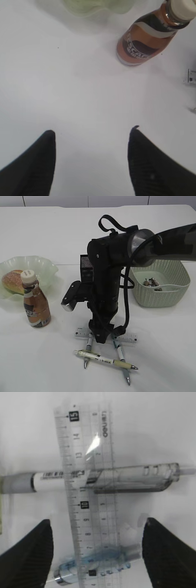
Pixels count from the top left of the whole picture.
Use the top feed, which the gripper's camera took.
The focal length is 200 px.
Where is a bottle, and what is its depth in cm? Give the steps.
Location: (150, 39)
Edge pixels: (151, 12), (173, 36)
Size in pixels = √((173 - 151)² + (36 - 12)²) = 33 px
Physical size ≈ 4.1 cm
Distance from the camera = focal length × physical size / size in pixels = 200 × 4.1 / 33 = 24.8 cm
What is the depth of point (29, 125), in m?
0.306
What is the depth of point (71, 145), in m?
0.314
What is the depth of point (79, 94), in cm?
32.7
